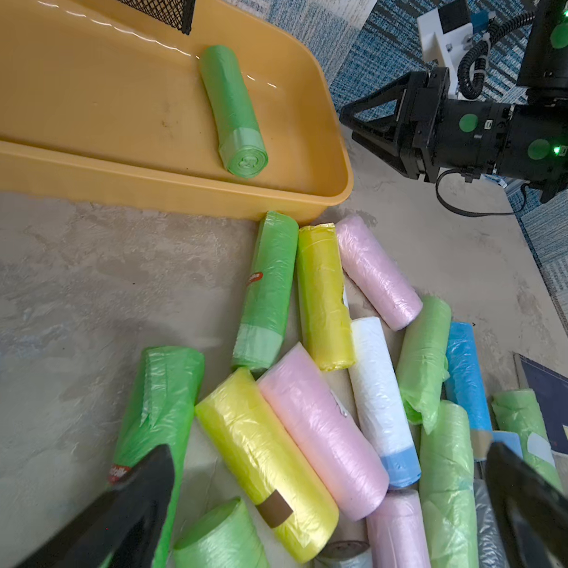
Q1. If the robot picked up the orange-yellow storage box located at x=39, y=99, would it need to carry it left or right to reach the yellow roll located at x=265, y=457?
A1. Right

Q2. Given a 0.02 m finger opening, is the pink roll located at x=315, y=419 narrow enough?
A2. No

Q3. Using the pink roll located at x=315, y=419 as the anchor, say whether the orange-yellow storage box located at x=39, y=99 is right or left of it in the image.
A3. Left

